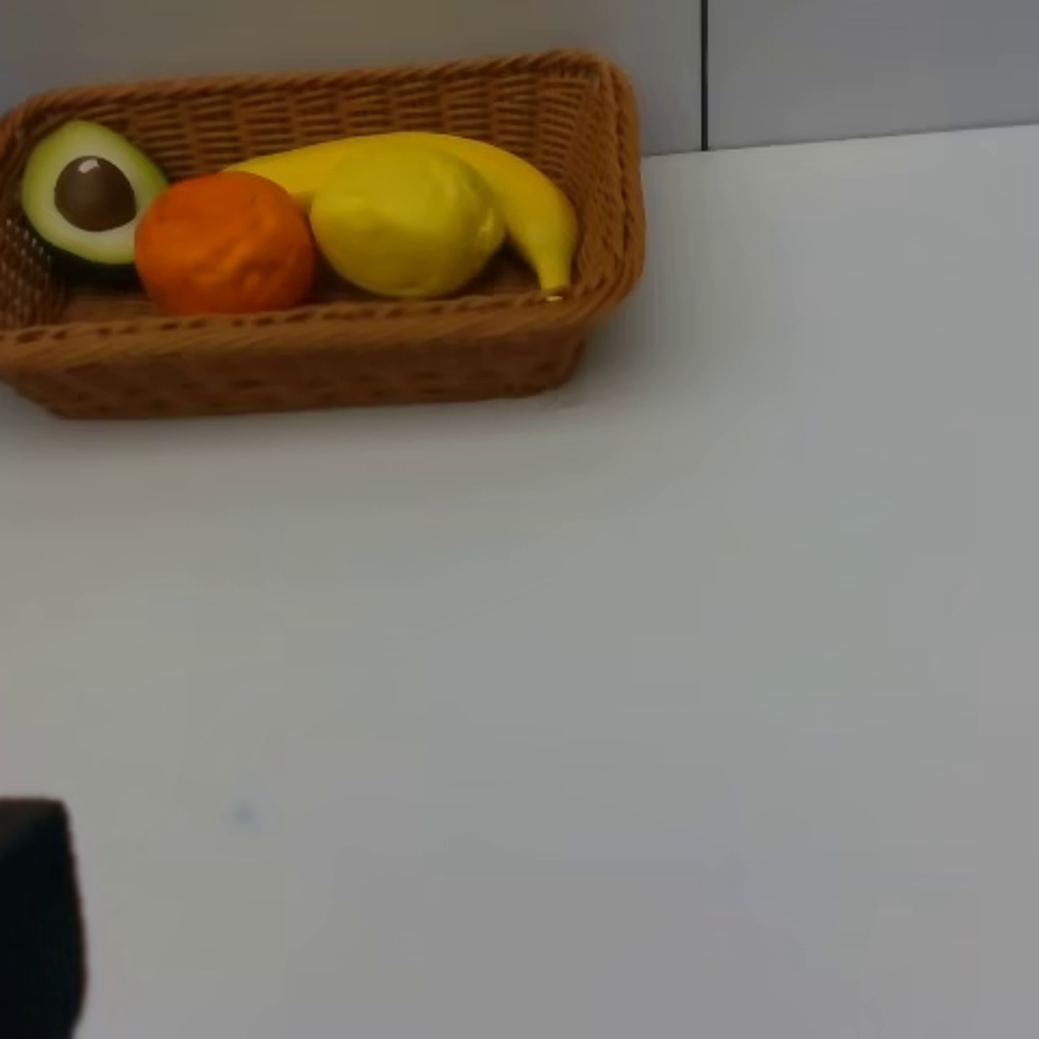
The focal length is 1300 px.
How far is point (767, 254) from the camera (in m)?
0.61
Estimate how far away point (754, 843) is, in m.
0.41
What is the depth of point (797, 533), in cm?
49.1
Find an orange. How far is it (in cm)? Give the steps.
Position in the image: (224, 243)
Edge pixels: (135, 242), (312, 242)
Size in the image = 312 - 135 = 177 px
Real size ~ 7.3 cm
Depth = focal length * real size / size in the image = 1300 * 7.3 / 177 = 53.6 cm
